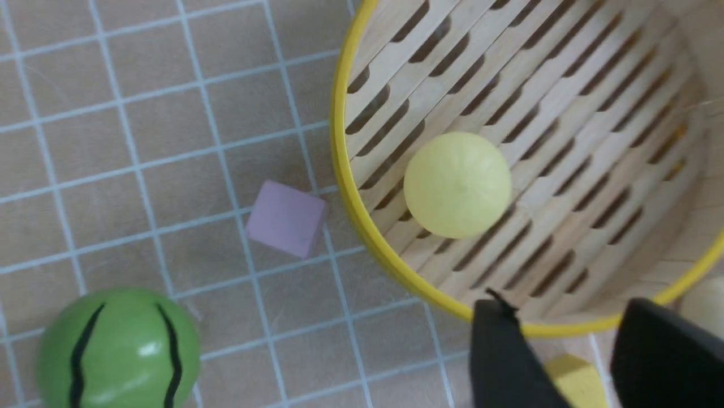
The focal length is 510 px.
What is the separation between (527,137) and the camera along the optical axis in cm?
30.0

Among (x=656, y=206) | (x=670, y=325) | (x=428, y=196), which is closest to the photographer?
(x=670, y=325)

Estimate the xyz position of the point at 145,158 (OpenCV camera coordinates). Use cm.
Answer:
(-13.5, -3.2, 31.4)

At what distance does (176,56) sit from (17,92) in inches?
3.81

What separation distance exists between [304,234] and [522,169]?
132mm

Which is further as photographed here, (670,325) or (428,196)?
(428,196)

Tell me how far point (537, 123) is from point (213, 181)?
0.198 m

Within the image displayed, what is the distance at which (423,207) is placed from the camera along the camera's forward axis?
0.269 metres

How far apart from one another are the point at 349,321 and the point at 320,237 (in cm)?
5.5

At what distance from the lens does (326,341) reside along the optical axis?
314 mm

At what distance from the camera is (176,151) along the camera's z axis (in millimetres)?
315

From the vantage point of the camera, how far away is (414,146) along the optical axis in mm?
290

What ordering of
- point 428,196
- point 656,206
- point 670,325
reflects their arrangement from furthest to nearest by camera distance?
point 656,206
point 428,196
point 670,325

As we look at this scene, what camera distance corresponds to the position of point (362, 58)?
0.271 m

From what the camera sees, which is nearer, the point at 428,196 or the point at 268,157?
the point at 428,196

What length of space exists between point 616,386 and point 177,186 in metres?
0.270

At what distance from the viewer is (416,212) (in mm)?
270

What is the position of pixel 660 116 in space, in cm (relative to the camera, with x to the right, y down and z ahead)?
(17.5, -5.6, 30.4)

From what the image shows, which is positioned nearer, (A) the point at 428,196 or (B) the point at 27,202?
(A) the point at 428,196

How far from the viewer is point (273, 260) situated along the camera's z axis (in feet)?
1.034

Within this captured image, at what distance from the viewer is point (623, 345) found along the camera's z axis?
0.109m

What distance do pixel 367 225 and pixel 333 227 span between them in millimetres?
66

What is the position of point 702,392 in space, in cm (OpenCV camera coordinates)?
(5.7, 3.1, 8.6)
